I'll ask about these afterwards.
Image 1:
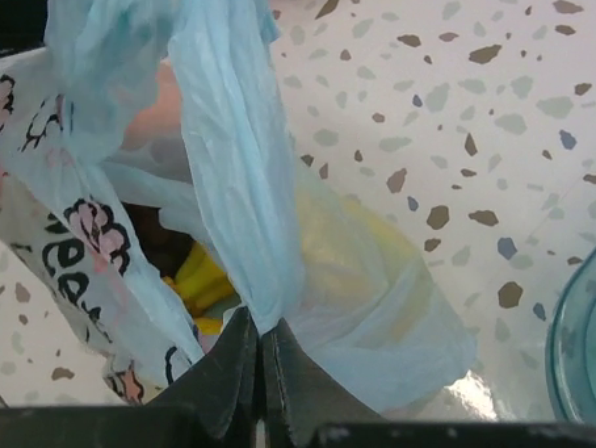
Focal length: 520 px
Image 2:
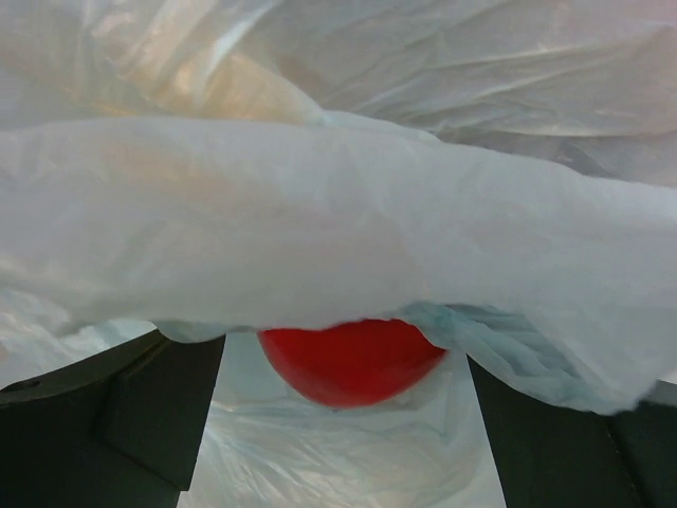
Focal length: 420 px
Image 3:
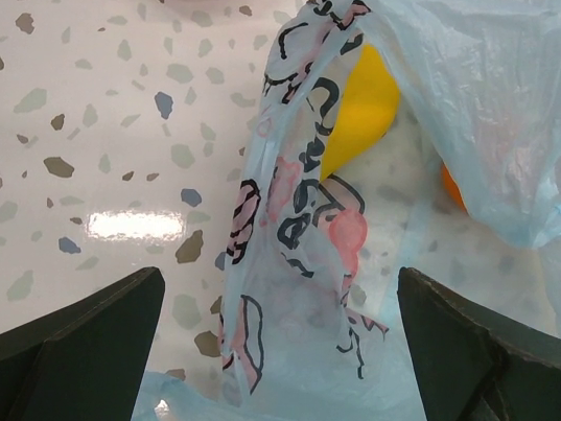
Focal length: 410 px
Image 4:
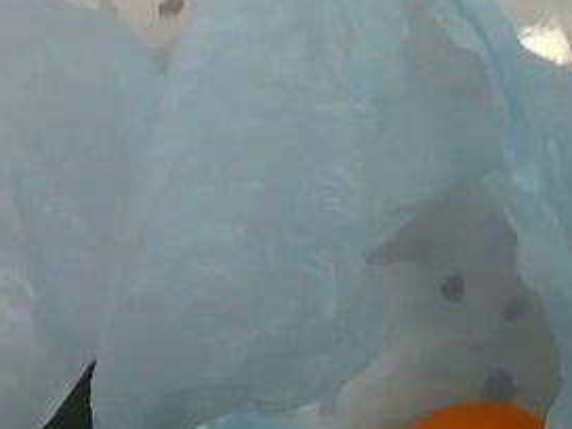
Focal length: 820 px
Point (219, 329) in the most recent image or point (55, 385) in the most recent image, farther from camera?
Point (55, 385) in the most recent image
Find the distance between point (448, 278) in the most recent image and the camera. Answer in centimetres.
Roughly 31.9 cm
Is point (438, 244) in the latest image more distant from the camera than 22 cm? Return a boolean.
True
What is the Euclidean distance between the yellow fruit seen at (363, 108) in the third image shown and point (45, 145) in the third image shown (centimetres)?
Roughly 22.4 cm
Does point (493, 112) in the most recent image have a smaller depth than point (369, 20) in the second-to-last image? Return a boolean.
False
